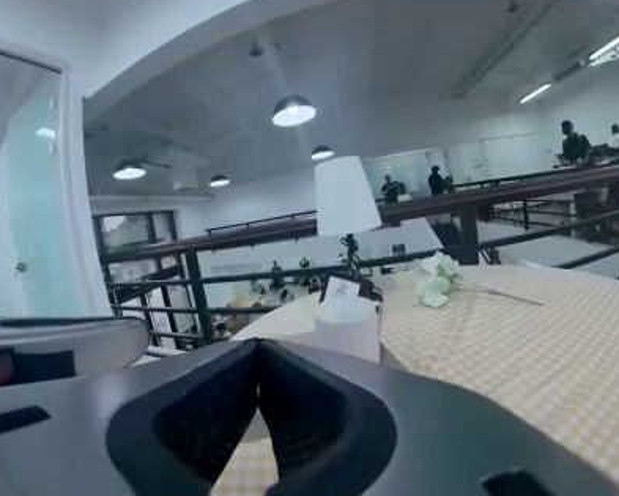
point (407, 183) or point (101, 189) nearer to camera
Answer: Point (101, 189)
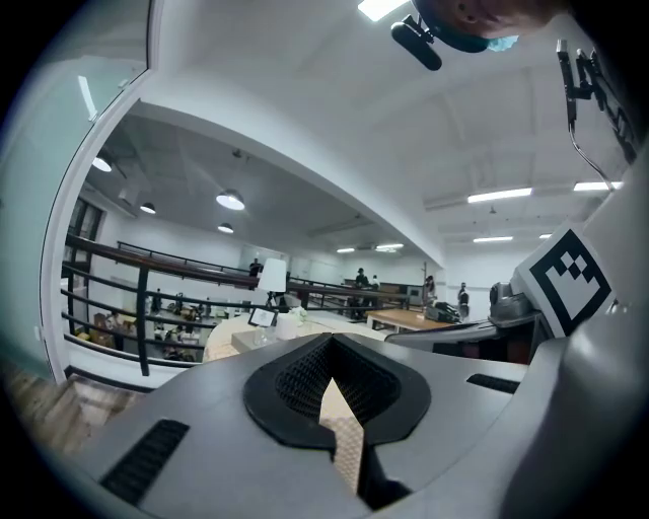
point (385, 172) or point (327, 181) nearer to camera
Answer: Point (327, 181)
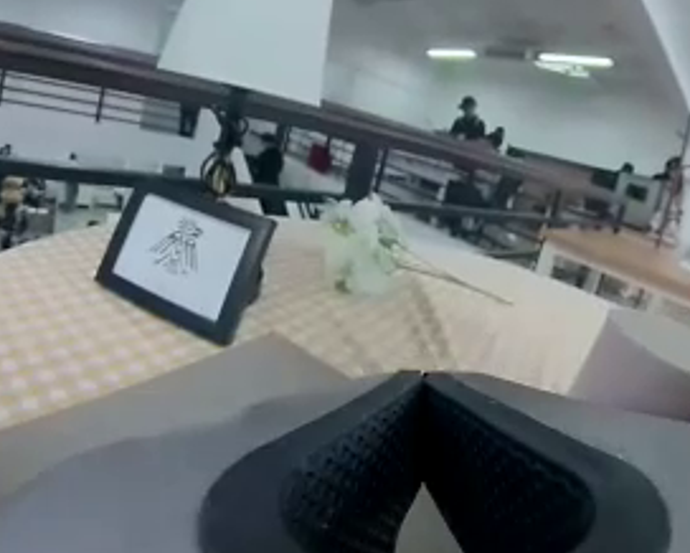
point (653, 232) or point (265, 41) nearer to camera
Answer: Point (265, 41)
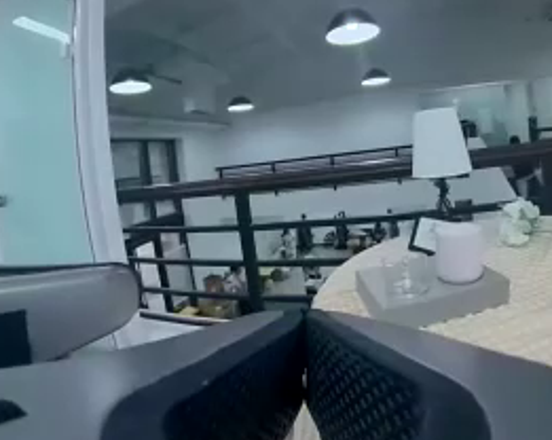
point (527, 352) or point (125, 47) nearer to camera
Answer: Point (527, 352)
